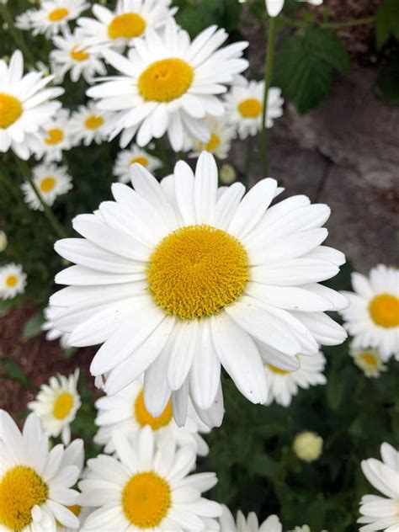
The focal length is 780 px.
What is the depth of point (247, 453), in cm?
33.3
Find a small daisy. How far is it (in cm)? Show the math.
Position in the image: (170, 84)
Opposite edges: (111, 128), (246, 44)
Size in pixels = √((246 − 111)² + (128 − 44)²) = 159 px
Physical size ≈ 6.4 cm
Depth = focal length × physical size ÷ size in pixels = 780 × 6.4 ÷ 159 = 31.4 cm
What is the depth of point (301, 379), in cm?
34.3
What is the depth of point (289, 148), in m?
0.447
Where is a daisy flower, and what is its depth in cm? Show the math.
Position in the image: (197, 285)
Opposite edges: (50, 298), (336, 273)
Size in pixels = √((336 − 50)² + (298 − 273)²) = 287 px
Physical size ≈ 8.4 cm
Depth = focal length × physical size ÷ size in pixels = 780 × 8.4 ÷ 287 = 22.8 cm
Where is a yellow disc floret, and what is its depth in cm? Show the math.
Position in the image: (197, 271)
Opposite edges: (150, 291), (246, 252)
Size in pixels = √((246 − 150)² + (291 − 252)²) = 104 px
Physical size ≈ 3.1 cm
Depth = focal length × physical size ÷ size in pixels = 780 × 3.1 ÷ 104 = 23.2 cm
